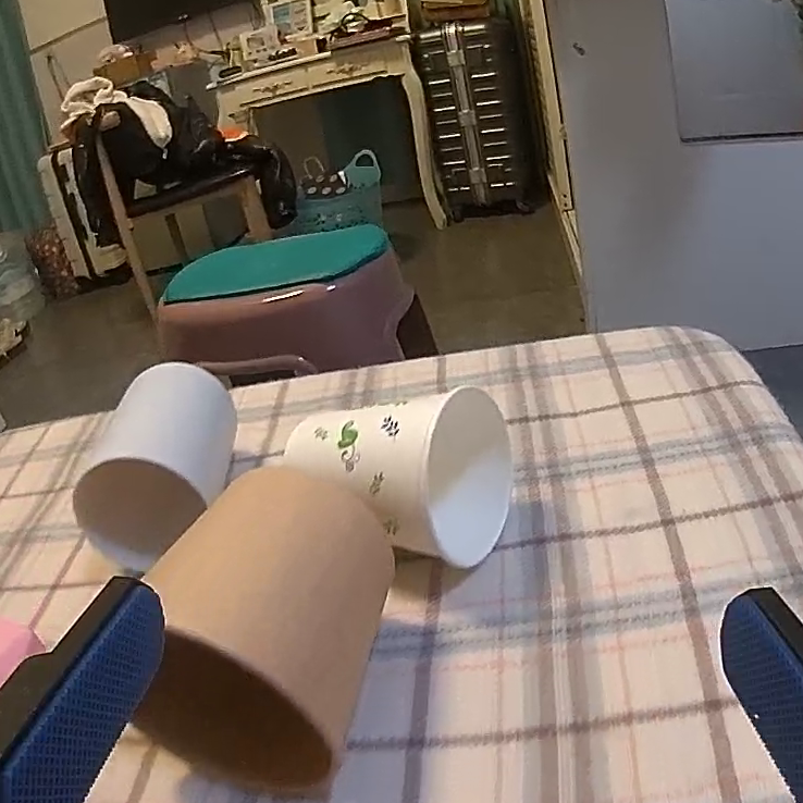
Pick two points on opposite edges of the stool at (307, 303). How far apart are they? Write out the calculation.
Physical size ≈ 32.6 cm
Edge pixels: (158, 327), (411, 288)
Apparent size = √((411 − 158)² + (327 − 288)²) = 256 px
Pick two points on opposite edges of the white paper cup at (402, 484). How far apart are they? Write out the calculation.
Physical size ≈ 5.9 cm
Edge pixels: (388, 403), (414, 551)
Apparent size = √((414 − 388)² + (551 − 403)²) = 150 px
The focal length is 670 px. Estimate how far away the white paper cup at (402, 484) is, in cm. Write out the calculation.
Depth = focal length × physical size ÷ apparent size = 670 × 5.9 ÷ 150 = 26.4 cm
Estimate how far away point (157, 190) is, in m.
1.762
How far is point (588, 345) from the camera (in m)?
0.410
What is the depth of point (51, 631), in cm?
27.5
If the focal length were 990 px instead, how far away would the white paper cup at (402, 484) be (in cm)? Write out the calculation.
Depth = focal length × physical size ÷ apparent size = 990 × 5.9 ÷ 150 = 38.9 cm
